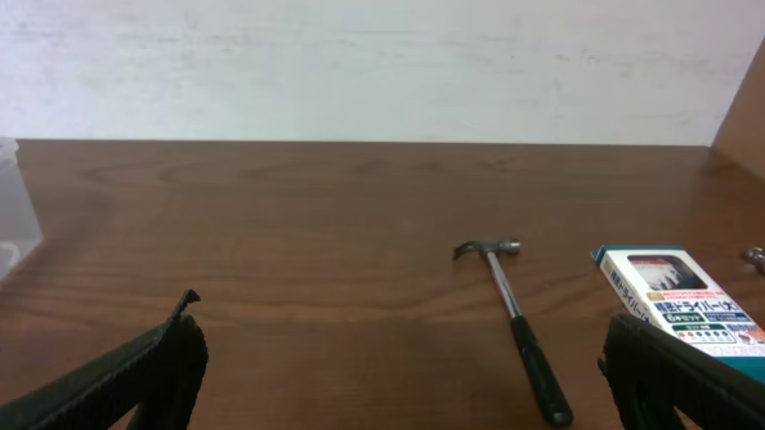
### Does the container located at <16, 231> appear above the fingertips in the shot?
yes

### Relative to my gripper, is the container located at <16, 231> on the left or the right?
left

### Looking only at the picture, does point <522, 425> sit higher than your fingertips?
no

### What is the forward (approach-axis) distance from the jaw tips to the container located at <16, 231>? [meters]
0.232

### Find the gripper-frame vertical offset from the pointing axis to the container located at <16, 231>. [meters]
0.101 down

